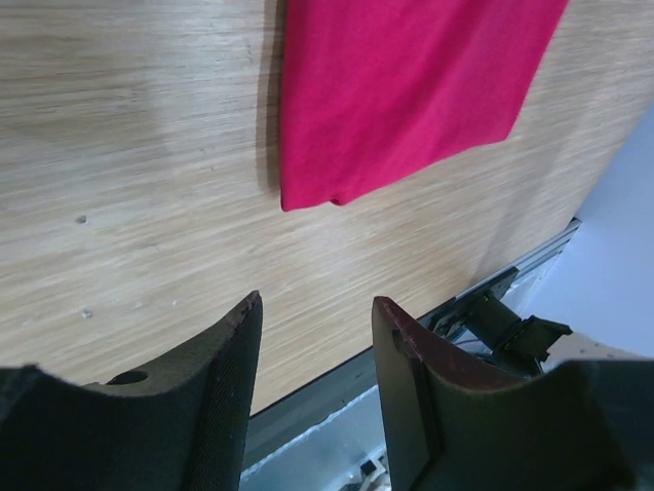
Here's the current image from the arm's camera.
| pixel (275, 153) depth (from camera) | 8.1 inches |
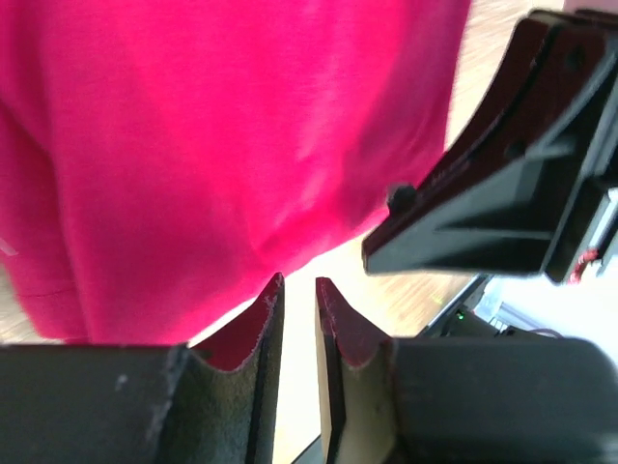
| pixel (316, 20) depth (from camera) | 5.5 inches |
